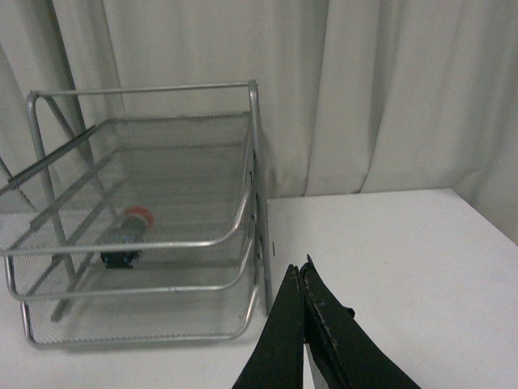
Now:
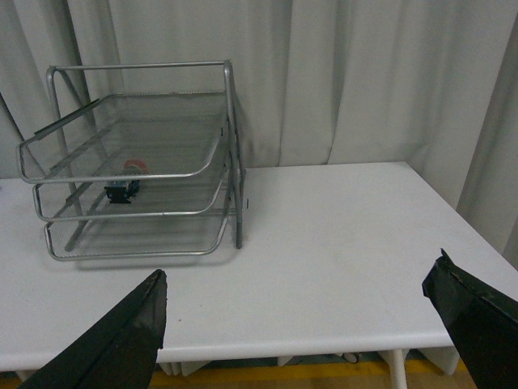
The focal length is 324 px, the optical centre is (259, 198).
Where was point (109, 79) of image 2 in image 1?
[107, 101]
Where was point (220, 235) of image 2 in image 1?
[249, 313]
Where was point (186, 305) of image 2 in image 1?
out of view
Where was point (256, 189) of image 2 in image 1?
[282, 227]
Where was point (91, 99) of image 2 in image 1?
[86, 125]
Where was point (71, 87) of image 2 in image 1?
[60, 114]
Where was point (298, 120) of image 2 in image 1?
[330, 145]
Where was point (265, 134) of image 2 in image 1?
[290, 161]
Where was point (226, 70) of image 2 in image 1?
[251, 94]
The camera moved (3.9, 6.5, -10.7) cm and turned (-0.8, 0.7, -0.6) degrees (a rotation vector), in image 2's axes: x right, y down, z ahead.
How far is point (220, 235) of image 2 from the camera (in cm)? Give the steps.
In image 1: (249, 313)
Lens distortion: small
Without the rotation = (249, 313) rotated by (0.8, -0.7, 0.6) degrees = (244, 308)
Parallax in y = 308 − 235 = 73 px
Pixels from centre = 308 − 198 = 110 px
Depth = (focal length × move down − pixels from centre × move ahead) / parallax = (324 × 6.5 − 110 × (-10.7)) / 73 = (2106 − (-1177)) / 73 = 3283 / 73 = 45.0 cm
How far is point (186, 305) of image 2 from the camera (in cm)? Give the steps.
In image 1: out of view, so can't triangulate
Estimated depth ≈ 42.9 cm
